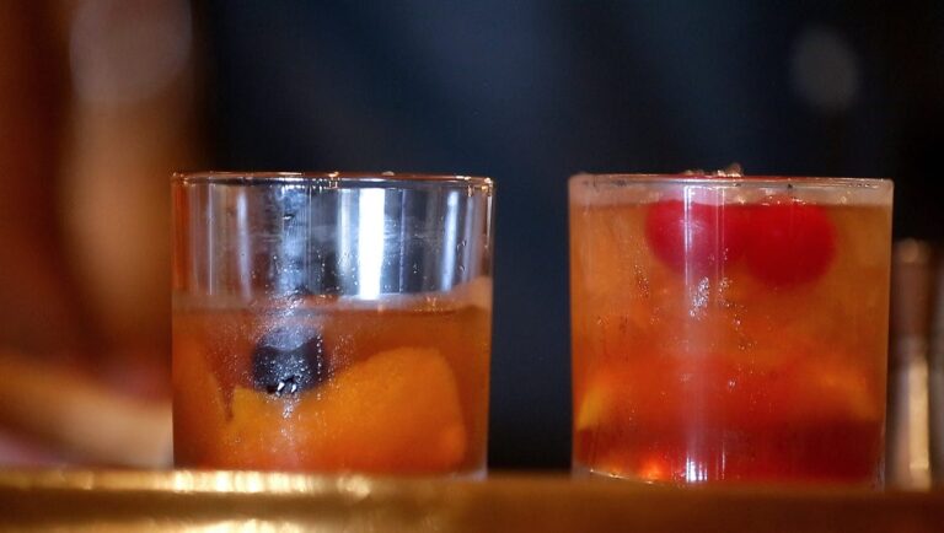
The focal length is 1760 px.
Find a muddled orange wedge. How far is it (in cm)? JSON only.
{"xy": [353, 421], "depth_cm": 44.7}
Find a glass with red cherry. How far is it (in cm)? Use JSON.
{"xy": [729, 328], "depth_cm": 44.7}
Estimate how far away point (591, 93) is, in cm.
55.0
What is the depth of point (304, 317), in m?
0.446
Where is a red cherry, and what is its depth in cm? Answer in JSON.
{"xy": [696, 233], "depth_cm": 44.8}
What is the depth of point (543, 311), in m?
0.550
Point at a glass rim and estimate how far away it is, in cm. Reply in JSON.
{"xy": [734, 179], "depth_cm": 44.6}
